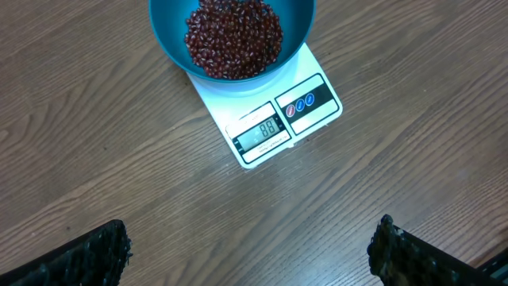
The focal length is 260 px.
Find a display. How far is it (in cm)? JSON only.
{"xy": [267, 129], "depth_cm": 33.2}
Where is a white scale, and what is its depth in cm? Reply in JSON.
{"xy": [268, 110], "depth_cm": 33.1}
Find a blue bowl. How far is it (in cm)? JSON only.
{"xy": [170, 12], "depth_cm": 28.9}
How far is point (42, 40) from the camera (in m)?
0.362
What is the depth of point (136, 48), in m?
0.360
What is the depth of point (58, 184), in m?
0.345
